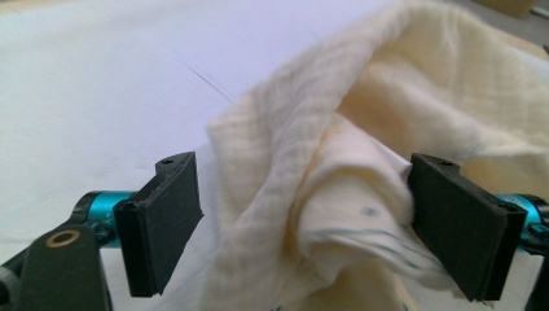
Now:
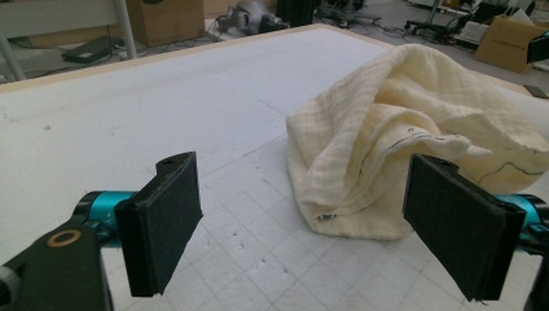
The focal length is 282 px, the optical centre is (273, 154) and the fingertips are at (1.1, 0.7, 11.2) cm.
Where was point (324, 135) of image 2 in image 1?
[261, 164]
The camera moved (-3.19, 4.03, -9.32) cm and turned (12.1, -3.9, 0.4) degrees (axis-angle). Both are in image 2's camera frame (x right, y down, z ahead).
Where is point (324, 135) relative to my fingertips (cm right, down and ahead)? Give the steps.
Match in image 1: (261, 164)
Lens distortion: small
Corrected for the turn = (261, 164) rotated by (-12.1, 3.9, -0.4) degrees = (280, 225)
Disparity in y = 225 − 135 = 90 px
Pixels from centre = 225 − 154 = 71 px
Depth = (focal length × move down − pixels from centre × move ahead) / disparity = (282 × 4.03 − 71 × (-9.32)) / 90 = (1136.46 − (-661.72)) / 90 = 1798.18 / 90 = 20.0 cm
Right of the camera = (x − centre x) × depth / focal length = (324 − 273) × 20.0 / 282 = 3.6 cm
Down from the camera = (y − centre y) × depth / focal length = (135 − 154) × 20.0 / 282 = -1.3 cm
From the fingertips = (right, down, depth) − fingertips = (3.6, -1.3, 20.0) − (1.1, 0.7, 11.2) = (2.5, -2.0, 8.8) cm
If I closed now, would that point be between the fingertips? no
